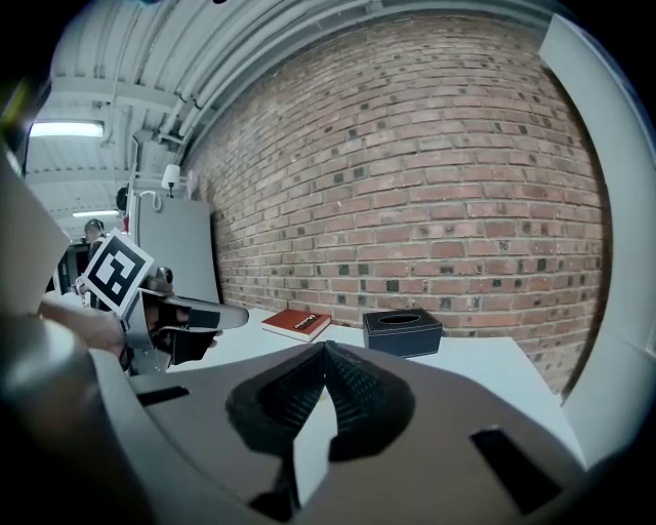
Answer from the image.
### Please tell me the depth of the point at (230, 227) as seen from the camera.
~91.0 centimeters

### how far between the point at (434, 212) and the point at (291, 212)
~55.1 centimeters

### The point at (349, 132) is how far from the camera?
~49.1 centimeters

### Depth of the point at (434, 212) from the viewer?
~40.9 centimeters

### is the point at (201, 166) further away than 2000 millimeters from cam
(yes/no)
no

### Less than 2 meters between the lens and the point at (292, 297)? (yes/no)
yes

